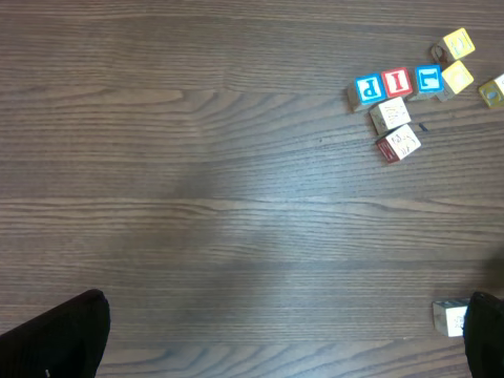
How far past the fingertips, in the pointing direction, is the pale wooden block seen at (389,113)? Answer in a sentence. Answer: Moving straight along its axis, the tool tip reaches the level of the pale wooden block seen at (389,113) after 12.0 inches.
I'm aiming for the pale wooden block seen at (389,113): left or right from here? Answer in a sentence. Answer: Relative to the end effector, the pale wooden block seen at (389,113) falls on the right.
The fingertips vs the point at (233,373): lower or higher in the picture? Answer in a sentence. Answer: The fingertips are higher in the picture.
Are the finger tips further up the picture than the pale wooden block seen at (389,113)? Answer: No.
